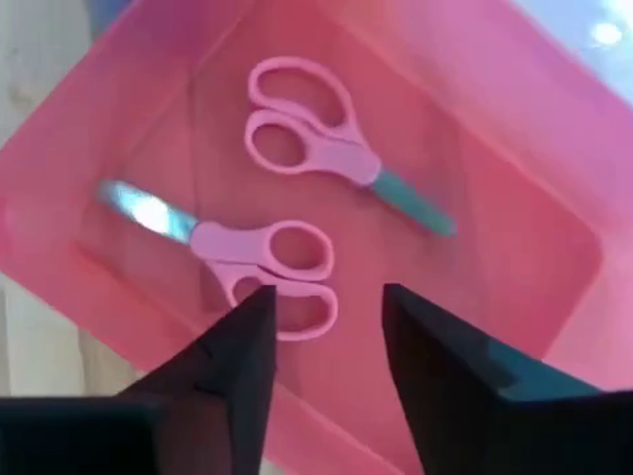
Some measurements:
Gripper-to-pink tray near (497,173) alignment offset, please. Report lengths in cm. 9.8 centimeters to the right, 0.6 centimeters up
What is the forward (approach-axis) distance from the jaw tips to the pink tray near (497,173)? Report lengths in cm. 13.3 centimeters
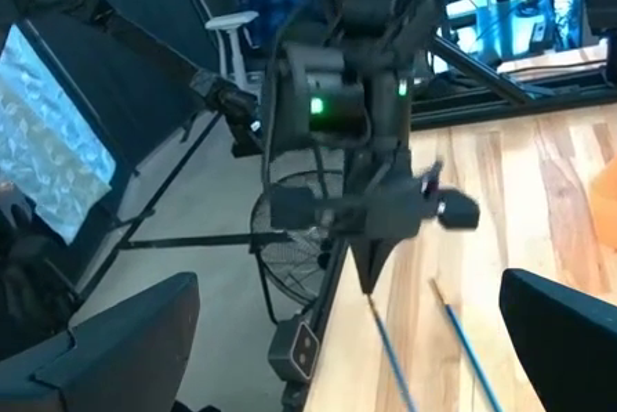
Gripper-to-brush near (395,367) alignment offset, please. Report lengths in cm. 6.3 centimeters to the right, 22.6 centimeters down
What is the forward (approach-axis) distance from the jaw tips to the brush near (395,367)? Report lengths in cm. 25.5 centimeters
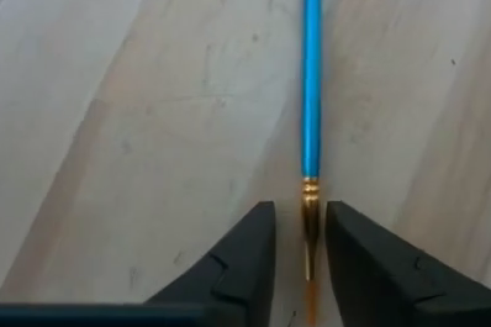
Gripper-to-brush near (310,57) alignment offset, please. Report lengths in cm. 0.1 centimeters to the right, 4.2 centimeters up
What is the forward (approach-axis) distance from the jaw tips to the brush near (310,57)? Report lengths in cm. 0.5 centimeters
